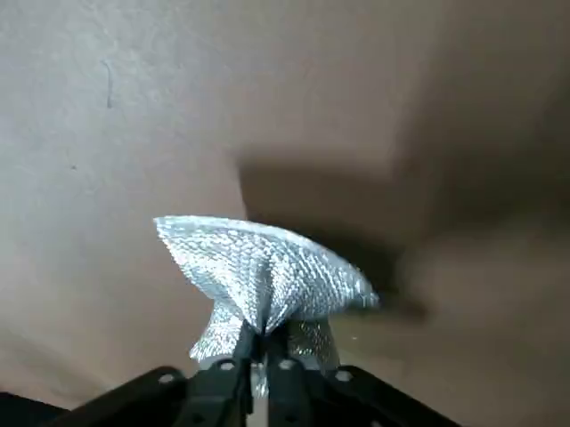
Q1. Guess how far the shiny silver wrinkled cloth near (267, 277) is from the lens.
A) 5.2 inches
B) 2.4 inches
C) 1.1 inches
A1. A

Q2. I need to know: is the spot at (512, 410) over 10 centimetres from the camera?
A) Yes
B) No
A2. A

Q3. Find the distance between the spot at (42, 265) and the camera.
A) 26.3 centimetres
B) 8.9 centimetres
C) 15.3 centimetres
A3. A

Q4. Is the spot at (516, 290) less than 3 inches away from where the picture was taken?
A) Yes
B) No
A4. B

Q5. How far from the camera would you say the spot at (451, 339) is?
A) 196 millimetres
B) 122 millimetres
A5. A

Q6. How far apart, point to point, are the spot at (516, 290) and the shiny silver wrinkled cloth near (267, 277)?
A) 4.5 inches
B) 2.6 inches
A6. A

